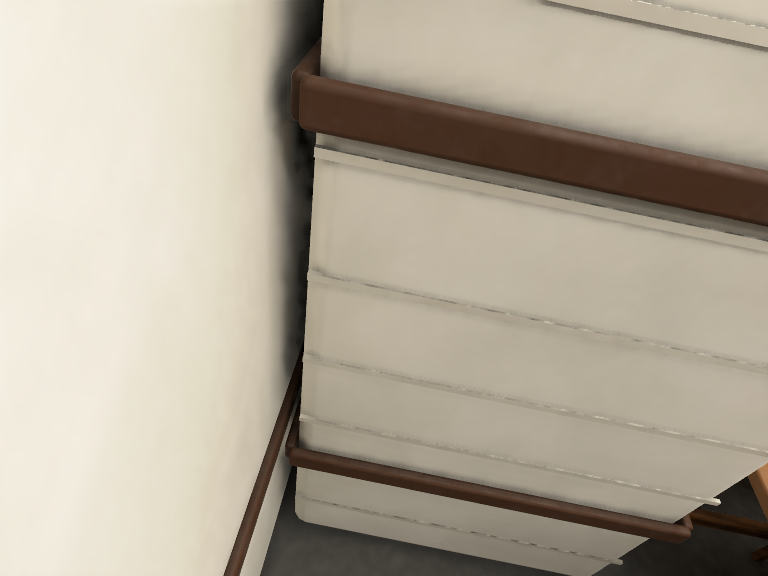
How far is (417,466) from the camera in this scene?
1.26 meters

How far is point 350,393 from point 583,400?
0.50 metres

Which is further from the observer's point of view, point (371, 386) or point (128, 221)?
point (371, 386)

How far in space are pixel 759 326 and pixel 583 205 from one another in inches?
15.90

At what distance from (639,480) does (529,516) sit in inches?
14.11

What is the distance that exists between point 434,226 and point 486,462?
742mm

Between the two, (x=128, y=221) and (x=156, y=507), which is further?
(x=156, y=507)

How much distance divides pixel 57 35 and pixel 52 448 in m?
0.25

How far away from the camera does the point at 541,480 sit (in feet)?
4.02

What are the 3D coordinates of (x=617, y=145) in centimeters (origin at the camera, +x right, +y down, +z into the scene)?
(29.2, -17.8, 58.4)

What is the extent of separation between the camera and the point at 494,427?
1089mm

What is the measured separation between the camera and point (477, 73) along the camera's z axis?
0.57 meters

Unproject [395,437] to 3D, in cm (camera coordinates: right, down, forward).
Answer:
(2.9, 37.4, 116.8)

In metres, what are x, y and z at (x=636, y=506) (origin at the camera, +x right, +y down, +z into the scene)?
(0.677, 0.586, 1.253)

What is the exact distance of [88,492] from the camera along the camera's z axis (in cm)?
36.7

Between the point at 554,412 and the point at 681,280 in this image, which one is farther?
the point at 554,412

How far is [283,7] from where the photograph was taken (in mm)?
592

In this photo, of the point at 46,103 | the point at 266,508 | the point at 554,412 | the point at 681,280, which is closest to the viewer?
the point at 46,103

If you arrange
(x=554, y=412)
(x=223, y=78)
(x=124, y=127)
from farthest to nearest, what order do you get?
(x=554, y=412)
(x=223, y=78)
(x=124, y=127)

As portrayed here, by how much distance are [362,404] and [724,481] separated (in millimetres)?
882

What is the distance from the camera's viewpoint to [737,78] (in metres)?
0.54

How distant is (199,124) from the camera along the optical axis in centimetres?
42.7

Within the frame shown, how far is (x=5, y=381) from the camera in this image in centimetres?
25.8
